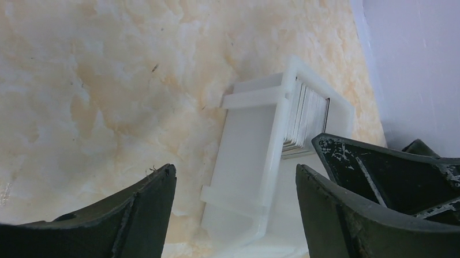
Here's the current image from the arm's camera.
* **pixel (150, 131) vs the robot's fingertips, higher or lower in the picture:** higher
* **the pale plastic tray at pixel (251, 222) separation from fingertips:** 4.9 centimetres
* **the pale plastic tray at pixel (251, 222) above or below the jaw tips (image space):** below
